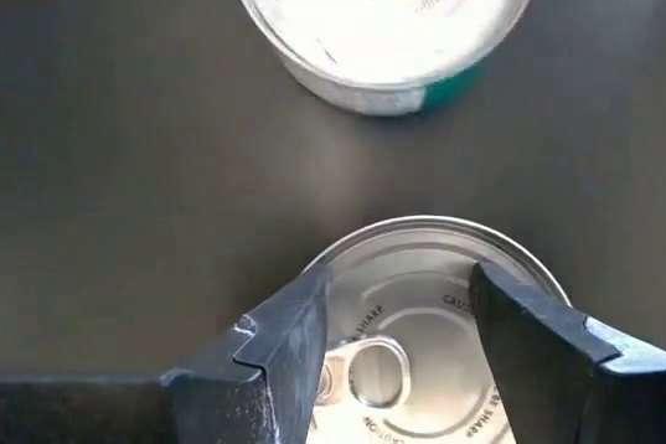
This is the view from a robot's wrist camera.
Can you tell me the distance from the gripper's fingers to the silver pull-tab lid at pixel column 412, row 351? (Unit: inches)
0.8 in in a straight line.
